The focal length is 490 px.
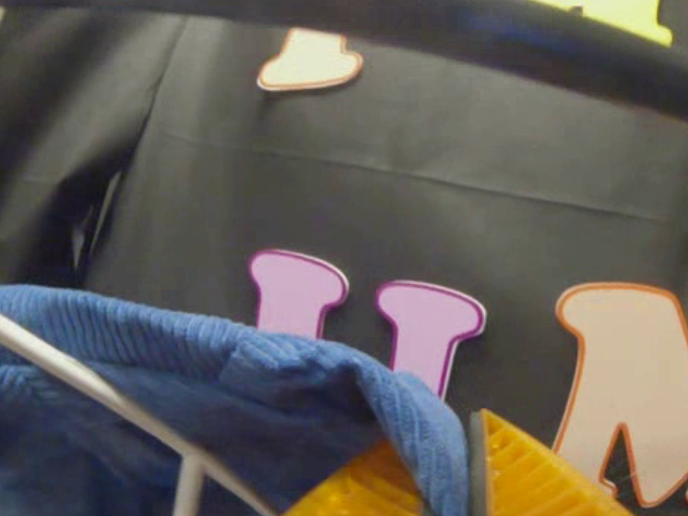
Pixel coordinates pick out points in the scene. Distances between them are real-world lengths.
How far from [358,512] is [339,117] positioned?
0.550 meters

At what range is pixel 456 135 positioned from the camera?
0.507 metres

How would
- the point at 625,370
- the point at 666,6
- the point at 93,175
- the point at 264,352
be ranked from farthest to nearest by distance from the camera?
the point at 93,175 → the point at 666,6 → the point at 625,370 → the point at 264,352

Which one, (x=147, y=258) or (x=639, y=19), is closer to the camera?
(x=639, y=19)

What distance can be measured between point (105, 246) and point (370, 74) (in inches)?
19.94

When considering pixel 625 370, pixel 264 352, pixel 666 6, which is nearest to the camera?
pixel 264 352

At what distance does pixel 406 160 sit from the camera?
1.708 ft

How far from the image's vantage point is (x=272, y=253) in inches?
22.16

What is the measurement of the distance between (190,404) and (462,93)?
0.509 meters

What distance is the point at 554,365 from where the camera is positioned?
0.418m

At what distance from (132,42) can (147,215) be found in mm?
352

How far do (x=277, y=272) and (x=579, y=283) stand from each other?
1.104ft

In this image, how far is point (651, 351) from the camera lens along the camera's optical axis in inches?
14.73

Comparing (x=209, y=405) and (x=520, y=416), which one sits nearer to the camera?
(x=209, y=405)

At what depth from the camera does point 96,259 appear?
0.702 metres

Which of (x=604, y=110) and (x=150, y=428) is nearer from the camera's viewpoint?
(x=150, y=428)

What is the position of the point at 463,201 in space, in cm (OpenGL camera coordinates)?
(12.5, 6.7, -48.1)

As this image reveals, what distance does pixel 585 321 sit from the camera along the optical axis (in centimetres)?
40.3

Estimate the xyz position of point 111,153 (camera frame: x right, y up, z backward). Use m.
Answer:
(-0.380, 0.175, -0.674)

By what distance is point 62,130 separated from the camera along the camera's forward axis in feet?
1.969

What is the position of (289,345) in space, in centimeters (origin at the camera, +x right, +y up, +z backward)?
(-1.5, -2.7, -12.6)

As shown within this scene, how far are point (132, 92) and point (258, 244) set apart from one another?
0.411m

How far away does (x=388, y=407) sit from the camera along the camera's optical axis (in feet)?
0.368
